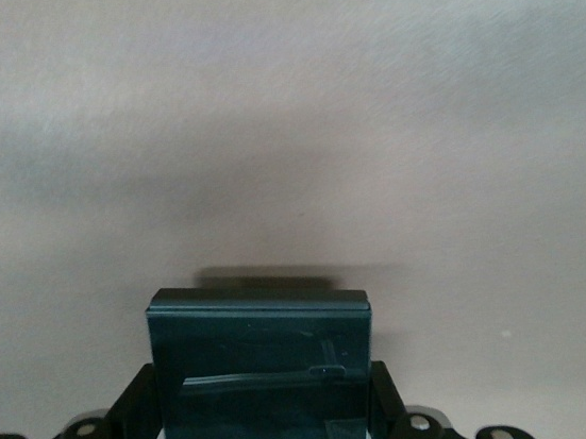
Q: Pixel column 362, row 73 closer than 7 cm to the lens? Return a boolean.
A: False
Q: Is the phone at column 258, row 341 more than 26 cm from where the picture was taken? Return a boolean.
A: False
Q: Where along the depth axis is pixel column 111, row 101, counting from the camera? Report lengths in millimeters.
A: 138
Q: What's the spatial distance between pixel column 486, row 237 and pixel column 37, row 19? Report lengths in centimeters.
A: 16.9
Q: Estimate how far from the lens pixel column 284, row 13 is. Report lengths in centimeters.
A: 13.0
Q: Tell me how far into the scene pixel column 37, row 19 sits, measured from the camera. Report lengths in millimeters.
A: 131
